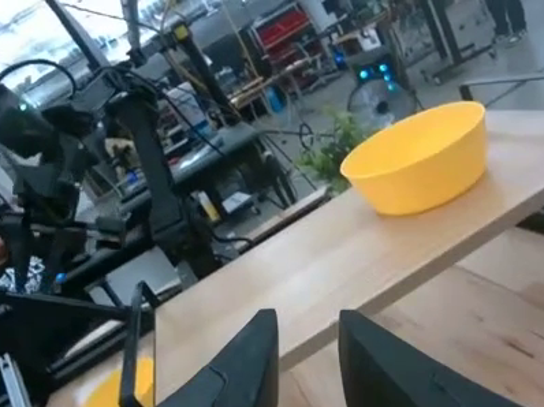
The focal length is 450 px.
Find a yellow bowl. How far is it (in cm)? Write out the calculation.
Position in the image: (417, 164)
Opposite edges: (359, 193), (485, 130)
Size in the image = √((485 − 359)² + (193 − 130)²) = 141 px
Actual size ≈ 10.1 cm
Depth = focal length × actual size / size in the image = 450 × 10.1 / 141 = 32.2 cm
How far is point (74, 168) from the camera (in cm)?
56.7
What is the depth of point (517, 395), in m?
0.34
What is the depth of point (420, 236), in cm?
31.8
